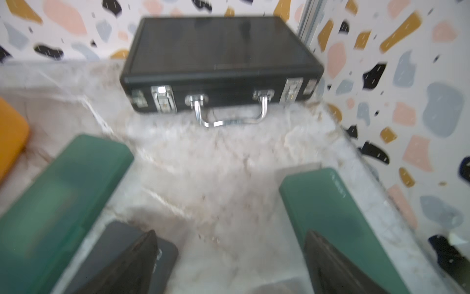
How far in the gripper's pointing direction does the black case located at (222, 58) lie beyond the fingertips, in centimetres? 21.2 centimetres.
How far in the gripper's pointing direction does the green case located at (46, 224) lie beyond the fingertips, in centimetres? 4.6 centimetres.
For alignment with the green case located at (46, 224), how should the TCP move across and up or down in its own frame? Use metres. 0.179 metres to the left, then 0.046 metres down.
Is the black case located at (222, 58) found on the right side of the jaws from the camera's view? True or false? False.
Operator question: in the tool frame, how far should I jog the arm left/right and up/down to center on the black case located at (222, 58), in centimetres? 1.5 centimetres to the left, then 8.7 centimetres up.
